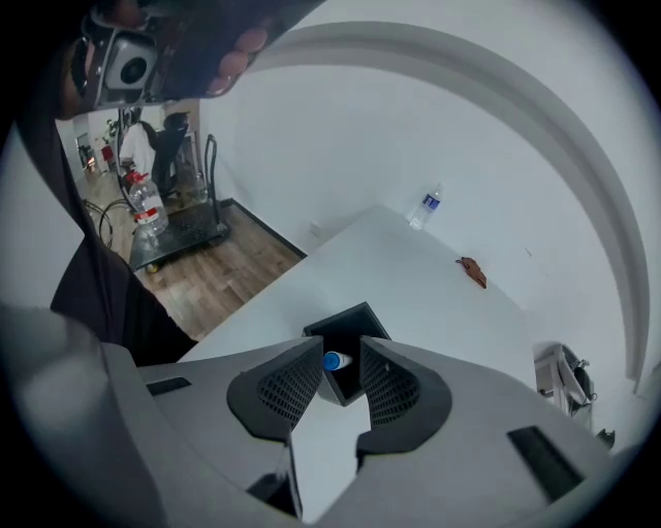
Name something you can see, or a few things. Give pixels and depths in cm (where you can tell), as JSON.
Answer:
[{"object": "marker", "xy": [337, 361]}, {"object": "black square pen holder", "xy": [356, 325]}, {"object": "reddish-brown cloth", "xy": [474, 272], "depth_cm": 51.4}, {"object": "water bottle", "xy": [426, 206]}]

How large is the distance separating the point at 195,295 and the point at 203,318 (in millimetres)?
170

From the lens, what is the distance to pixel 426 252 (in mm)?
529

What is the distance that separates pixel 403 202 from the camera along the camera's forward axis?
64.2cm

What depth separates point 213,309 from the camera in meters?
0.74

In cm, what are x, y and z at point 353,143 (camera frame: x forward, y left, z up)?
(61.0, -9.7, 54.2)

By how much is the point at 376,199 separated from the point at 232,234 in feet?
3.63

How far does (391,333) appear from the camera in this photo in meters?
0.29

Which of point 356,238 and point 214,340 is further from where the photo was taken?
point 356,238

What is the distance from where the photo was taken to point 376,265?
0.41 meters

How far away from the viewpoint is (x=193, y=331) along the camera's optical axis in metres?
0.63

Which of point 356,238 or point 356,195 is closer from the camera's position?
point 356,238

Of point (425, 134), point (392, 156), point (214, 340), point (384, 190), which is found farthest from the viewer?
point (384, 190)

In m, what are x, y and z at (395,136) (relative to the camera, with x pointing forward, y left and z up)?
(0.505, -0.253, 0.508)

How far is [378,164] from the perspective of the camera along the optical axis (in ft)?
2.00

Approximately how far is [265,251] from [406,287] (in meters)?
1.02

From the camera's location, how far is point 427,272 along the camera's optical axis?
0.45 metres

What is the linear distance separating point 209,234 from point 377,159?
1194 millimetres
